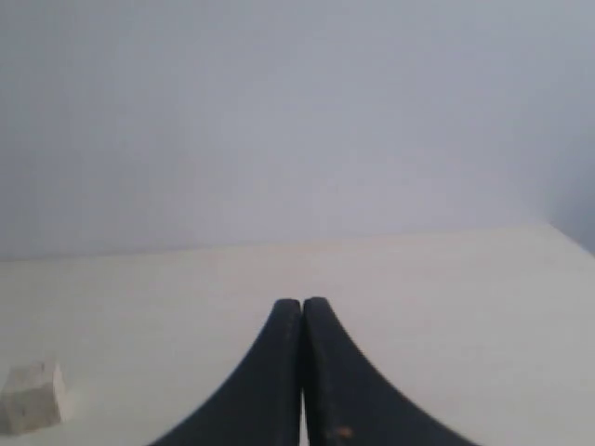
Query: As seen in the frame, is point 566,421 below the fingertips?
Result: Yes.
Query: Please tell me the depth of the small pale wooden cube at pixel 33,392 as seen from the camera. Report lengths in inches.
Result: 15.5 inches.
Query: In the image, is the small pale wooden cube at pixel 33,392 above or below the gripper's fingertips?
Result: Below.
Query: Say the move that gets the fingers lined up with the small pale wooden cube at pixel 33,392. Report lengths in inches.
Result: Left by 8.8 inches; down by 8.4 inches.
